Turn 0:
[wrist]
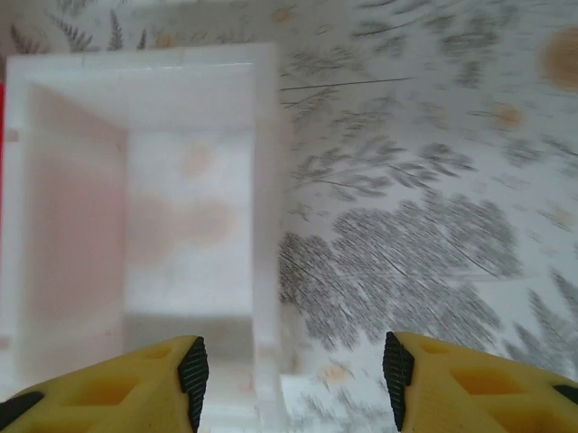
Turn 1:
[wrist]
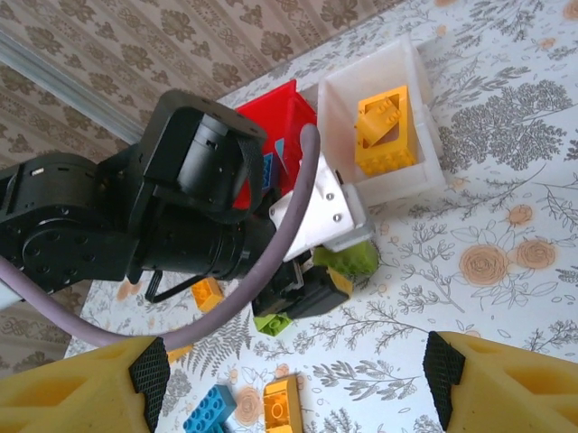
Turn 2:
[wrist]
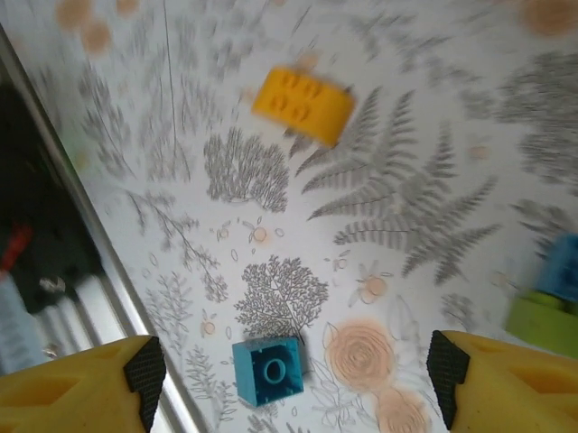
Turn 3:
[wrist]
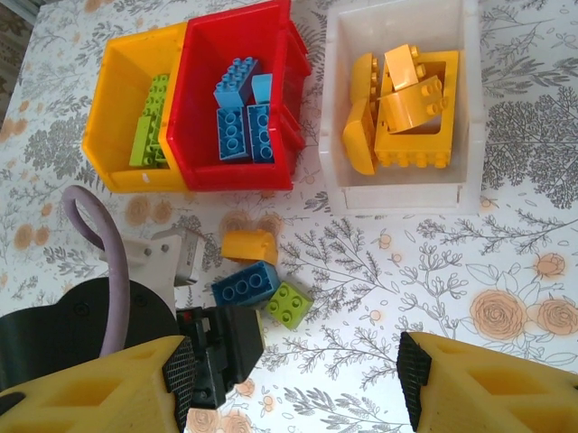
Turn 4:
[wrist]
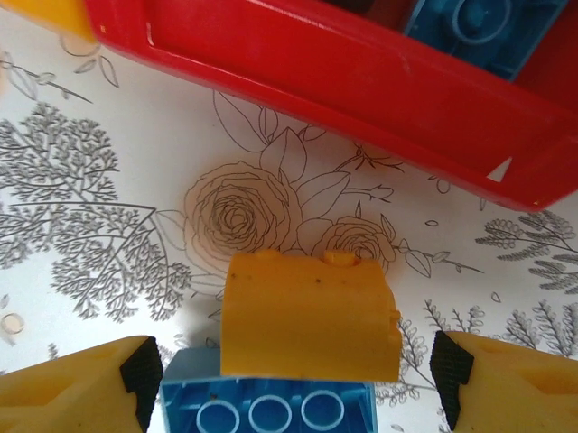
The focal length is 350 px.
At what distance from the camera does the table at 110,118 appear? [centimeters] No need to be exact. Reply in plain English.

About 12 cm.

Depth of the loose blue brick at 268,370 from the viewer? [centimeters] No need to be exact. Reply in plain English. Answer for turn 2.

Maybe 21 cm.

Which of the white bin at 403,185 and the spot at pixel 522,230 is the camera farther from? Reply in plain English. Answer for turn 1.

The white bin at 403,185 is the farther one.

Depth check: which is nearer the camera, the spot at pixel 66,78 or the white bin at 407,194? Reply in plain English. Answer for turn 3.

It looks like the white bin at 407,194 is nearer.

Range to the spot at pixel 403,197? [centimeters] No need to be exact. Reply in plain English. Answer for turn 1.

I'd estimate 37 cm.

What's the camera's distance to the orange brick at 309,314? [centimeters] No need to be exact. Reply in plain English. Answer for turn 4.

About 9 cm.

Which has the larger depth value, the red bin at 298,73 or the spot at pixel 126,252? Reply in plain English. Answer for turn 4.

The spot at pixel 126,252 is further.

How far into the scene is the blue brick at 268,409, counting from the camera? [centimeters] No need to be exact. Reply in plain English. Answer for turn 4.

11 cm or so.

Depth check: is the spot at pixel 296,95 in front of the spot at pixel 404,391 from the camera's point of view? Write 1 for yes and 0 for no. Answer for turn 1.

0

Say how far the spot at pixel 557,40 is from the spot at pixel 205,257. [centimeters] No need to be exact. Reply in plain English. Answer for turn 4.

They're about 12 cm apart.

